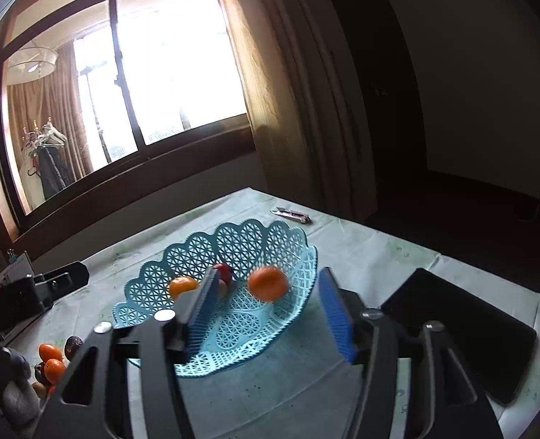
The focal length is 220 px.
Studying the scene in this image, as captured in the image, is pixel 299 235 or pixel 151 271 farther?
pixel 151 271

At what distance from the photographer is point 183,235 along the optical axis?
0.442m

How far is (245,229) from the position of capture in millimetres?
287

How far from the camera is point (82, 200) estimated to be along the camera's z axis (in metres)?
0.584

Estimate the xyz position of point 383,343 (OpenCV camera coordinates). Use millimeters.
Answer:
(37, 40, 57)

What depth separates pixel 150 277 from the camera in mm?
243

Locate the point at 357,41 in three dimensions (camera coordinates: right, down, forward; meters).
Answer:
(0.592, -1.181, 1.034)

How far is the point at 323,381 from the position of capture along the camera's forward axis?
0.130m

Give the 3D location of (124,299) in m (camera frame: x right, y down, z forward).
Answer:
(-0.230, 0.128, 0.280)

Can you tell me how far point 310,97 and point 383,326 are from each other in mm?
842

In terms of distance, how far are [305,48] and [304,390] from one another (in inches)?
38.87

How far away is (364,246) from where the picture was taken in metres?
0.263

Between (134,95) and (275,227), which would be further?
(134,95)

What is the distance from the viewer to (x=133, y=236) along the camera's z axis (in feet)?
1.496

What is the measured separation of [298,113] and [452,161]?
1942 mm

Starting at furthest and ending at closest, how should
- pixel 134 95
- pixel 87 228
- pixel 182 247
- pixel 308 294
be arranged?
pixel 134 95 > pixel 87 228 > pixel 182 247 > pixel 308 294

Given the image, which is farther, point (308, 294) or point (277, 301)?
point (277, 301)

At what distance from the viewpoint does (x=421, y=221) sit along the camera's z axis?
4.259 feet

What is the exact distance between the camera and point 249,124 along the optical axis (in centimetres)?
86.7

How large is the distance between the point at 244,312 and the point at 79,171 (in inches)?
35.99

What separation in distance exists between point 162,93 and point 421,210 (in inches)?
70.92

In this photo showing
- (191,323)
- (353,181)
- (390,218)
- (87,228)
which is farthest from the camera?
(390,218)

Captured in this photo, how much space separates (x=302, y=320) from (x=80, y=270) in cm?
19.2
